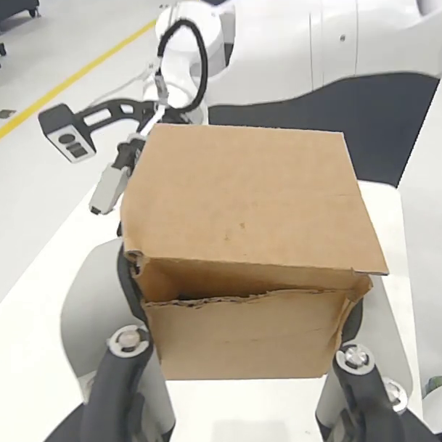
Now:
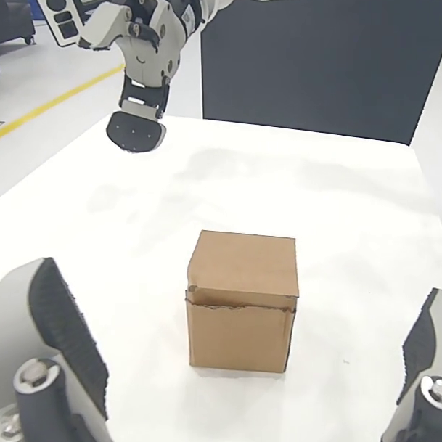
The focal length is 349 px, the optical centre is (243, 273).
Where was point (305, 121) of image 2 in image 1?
[308, 127]
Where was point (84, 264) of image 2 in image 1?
hidden
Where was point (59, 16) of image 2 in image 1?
[71, 146]
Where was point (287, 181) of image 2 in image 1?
hidden
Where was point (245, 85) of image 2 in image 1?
hidden
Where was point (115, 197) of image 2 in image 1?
hidden
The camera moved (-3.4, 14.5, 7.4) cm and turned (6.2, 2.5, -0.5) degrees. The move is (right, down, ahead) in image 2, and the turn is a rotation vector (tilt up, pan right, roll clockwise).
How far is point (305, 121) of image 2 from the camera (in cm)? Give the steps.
In image 1: (308, 127)
Lens distortion: small
Without the rotation = (308, 127) rotated by (-6.2, -2.5, 0.5) degrees = (291, 171)
Shift in y = 171 − 121 = 50 px
Pixels from centre = 171 − 273 = -102 px
Depth = (focal length × move down − pixels from centre × move ahead) ÷ shift = (349 × 14.5 − (-102) × 7.4) ÷ 50 = (5060.5 − (-754.8)) ÷ 50 = 5815.3 ÷ 50 = 116.3 cm
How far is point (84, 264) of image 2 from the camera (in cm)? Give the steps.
In image 1: hidden, so can't triangulate
Depth by eye ≈ 37.7 cm
